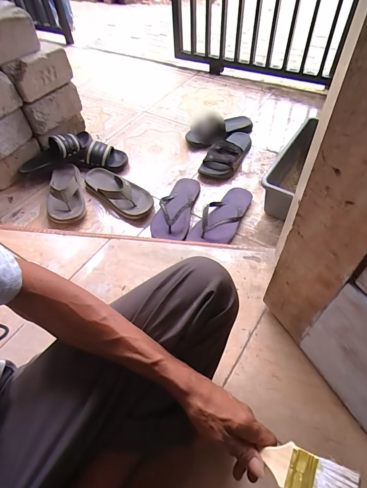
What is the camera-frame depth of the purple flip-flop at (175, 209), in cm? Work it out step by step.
Edges: (184, 178), (166, 239)
True size across the line of sight ~ 18.6 cm
Size in pixels = sqrt((184 - 166)**2 + (239 - 178)**2) = 64 px
Focal length ~ 300 px
Depth = focal length * true size / size in pixels = 300 * 18.6 / 64 = 87.2 cm
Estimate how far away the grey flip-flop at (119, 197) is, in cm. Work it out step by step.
Edges: (85, 176), (150, 212)
True size across the line of sight ~ 22.8 cm
Size in pixels = sqrt((150 - 85)**2 + (212 - 176)**2) = 74 px
Depth = focal length * true size / size in pixels = 300 * 22.8 / 74 = 92.4 cm
